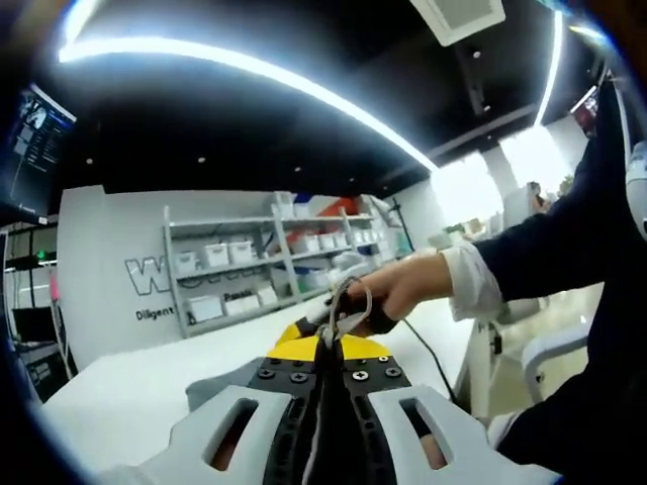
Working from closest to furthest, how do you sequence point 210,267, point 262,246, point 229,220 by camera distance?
point 210,267 → point 229,220 → point 262,246

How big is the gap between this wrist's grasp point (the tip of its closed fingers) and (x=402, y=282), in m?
0.156

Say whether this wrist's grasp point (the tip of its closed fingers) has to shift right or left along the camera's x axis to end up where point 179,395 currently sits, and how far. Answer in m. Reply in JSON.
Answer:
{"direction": "left", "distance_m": 0.291}

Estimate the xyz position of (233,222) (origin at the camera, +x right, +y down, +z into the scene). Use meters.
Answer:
(-1.179, -0.237, 2.485)

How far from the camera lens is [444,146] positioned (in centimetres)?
415.1

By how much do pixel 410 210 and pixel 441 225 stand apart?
1074mm

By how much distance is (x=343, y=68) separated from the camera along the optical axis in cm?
182.1

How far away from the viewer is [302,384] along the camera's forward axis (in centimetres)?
6.7

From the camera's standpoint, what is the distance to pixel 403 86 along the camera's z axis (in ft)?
7.393

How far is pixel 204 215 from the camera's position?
9.237 feet

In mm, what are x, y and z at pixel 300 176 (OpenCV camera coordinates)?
(-491, -1197, 3776)

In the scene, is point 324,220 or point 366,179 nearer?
point 324,220

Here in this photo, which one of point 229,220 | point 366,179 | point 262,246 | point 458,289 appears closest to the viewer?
point 458,289

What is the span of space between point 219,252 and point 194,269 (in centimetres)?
38.2

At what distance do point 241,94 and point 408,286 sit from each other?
7.844ft

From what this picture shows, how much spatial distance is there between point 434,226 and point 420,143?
106.32 inches

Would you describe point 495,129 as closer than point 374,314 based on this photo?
No

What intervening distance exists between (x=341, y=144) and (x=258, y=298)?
8.799ft

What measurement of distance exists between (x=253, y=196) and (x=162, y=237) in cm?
174.0

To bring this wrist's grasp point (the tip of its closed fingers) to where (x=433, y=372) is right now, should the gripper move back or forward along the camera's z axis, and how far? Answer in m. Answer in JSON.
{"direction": "forward", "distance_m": 0.095}

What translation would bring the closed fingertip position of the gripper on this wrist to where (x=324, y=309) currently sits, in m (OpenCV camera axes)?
(-0.002, 0.040, 0.153)

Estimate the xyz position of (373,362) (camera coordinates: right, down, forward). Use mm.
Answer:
(20, 52, 81)

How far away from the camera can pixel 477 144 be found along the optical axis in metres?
4.283

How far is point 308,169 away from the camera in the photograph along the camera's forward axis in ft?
12.028

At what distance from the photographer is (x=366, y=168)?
4.313 m

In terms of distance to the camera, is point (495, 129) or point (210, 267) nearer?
point (210, 267)

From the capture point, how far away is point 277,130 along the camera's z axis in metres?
2.486
